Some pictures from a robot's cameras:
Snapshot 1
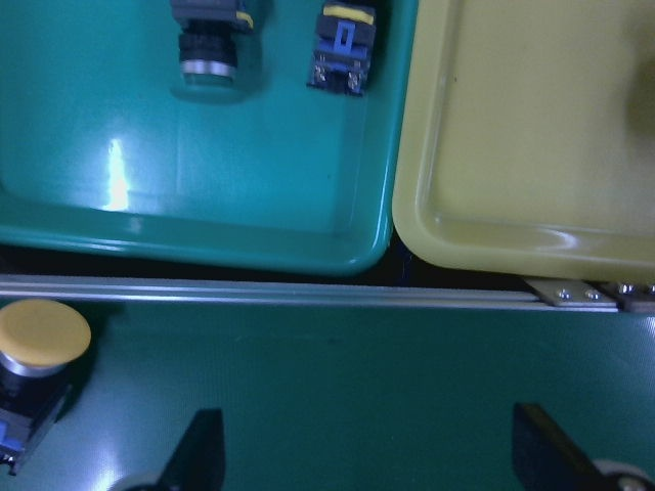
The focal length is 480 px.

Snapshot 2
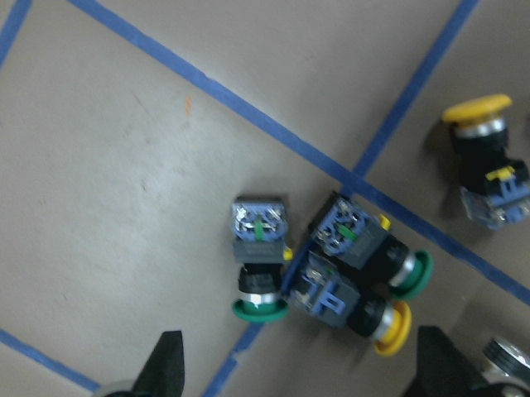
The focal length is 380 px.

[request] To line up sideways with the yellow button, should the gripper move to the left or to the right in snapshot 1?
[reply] left
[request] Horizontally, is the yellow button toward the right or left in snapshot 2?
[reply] right
